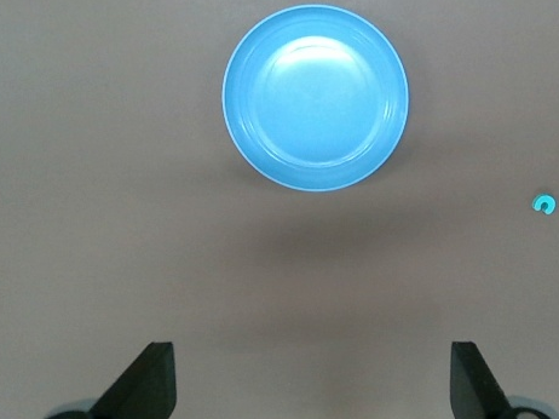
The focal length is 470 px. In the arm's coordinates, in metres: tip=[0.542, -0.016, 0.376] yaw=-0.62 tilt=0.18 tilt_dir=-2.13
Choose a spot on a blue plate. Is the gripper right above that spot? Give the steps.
Blue plate: pixel (317, 97)
Where the gripper would land: (330, 140)
Offset right in the picture ≈ -0.013 m
Offset up in the picture ≈ 0.048 m
Picture right, in the arm's axes = (cos(yaw), sin(yaw)) = (cos(-0.62), sin(-0.62)) = (0.814, -0.581)
Picture up, in the arm's axes = (-sin(yaw), cos(yaw)) = (0.581, 0.814)
Move = offset right × picture right + offset up × picture up = -0.013 × (0.814, -0.581) + 0.048 × (0.581, 0.814) = (0.017, 0.047) m
Goal = tip + move = (0.542, -0.016) + (0.017, 0.047) = (0.559, 0.031) m
Length of the move = √(0.017² + 0.047²) = 0.050 m
Lined up (within 0.02 m)? 0.050 ≥ 0.02, so no
